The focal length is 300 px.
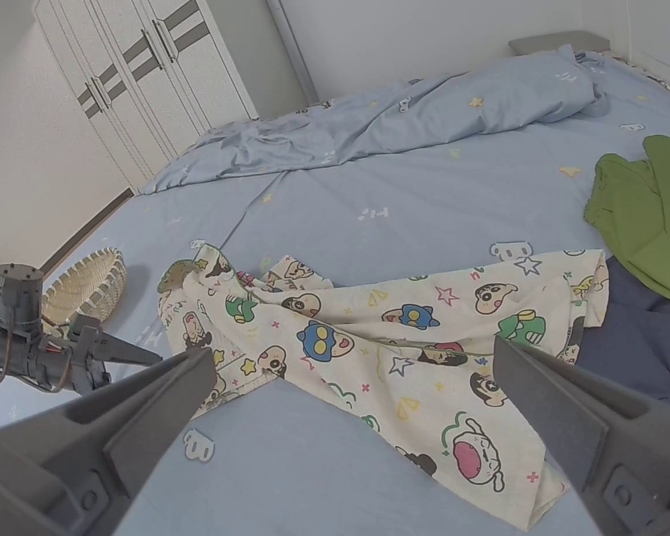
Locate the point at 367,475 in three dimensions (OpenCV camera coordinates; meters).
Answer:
(0.026, 0.180, 0.241)

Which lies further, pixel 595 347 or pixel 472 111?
pixel 472 111

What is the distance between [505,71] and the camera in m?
0.566

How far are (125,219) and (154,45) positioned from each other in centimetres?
94.0

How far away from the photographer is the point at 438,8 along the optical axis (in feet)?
3.445

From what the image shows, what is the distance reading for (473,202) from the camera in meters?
0.423

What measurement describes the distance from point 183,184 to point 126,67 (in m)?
1.050

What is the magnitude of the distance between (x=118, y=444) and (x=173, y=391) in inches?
0.87

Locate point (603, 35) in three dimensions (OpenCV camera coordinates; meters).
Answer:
(1.178, -0.927, 0.753)

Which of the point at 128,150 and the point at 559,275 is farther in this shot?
the point at 128,150

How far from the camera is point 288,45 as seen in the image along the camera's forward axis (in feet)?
4.595

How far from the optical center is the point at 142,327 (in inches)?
19.41

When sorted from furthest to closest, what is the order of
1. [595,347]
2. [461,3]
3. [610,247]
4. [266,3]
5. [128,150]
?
[128,150], [266,3], [461,3], [610,247], [595,347]

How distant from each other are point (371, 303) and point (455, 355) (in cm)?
10.2

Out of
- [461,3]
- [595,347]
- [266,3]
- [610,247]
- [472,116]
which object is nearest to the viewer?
[595,347]

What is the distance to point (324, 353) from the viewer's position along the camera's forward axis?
30.4cm

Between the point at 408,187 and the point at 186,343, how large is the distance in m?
0.435

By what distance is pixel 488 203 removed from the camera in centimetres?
40.9

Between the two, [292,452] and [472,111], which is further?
[472,111]

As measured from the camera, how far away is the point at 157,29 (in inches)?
41.45

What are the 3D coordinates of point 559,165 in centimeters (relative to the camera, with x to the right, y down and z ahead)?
(36.7, -14.9, 39.5)

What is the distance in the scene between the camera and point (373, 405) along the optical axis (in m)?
0.260

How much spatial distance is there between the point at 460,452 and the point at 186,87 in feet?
5.659
